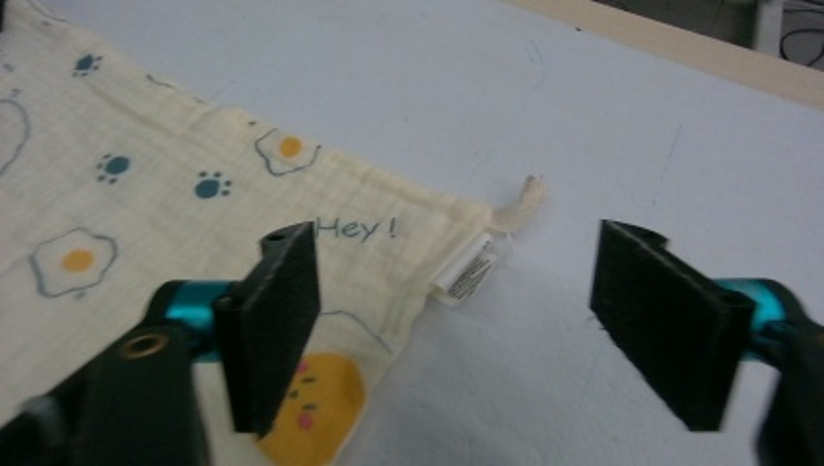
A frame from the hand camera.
Q: The small white care label seen at (465,274) and the fabric seen at (152,179): distance?
A: 0.137m
Q: How wide do my fingers need to spread to hold the small white care label seen at (465,274)?
A: 0.014m
Q: If I'm looking through this camera, how far away is the small white care label seen at (465,274)?
A: 0.157m
